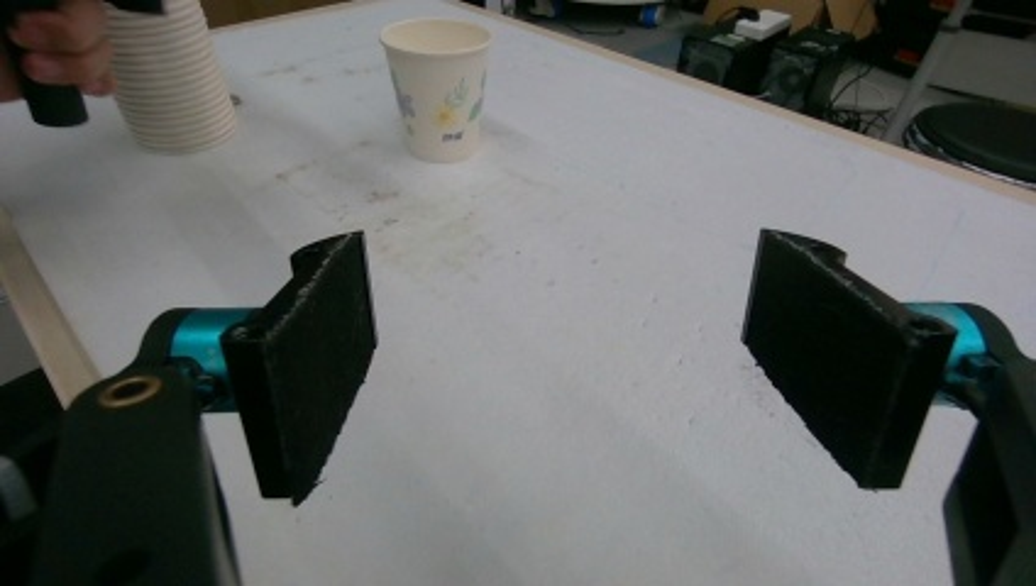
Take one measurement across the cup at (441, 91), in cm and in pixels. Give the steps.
True span ~ 5.9 cm
Opposite edges: (394, 91), (482, 91)
Span in the image = 482 - 394 = 88 px
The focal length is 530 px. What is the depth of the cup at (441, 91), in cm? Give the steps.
Depth = focal length * true span / span in the image = 530 * 5.9 / 88 = 35.5 cm
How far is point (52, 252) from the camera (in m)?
0.30
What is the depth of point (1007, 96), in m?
1.45
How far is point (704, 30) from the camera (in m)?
1.57
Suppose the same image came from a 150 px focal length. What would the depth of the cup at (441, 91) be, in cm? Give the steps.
Depth = focal length * true span / span in the image = 150 * 5.9 / 88 = 10.1 cm
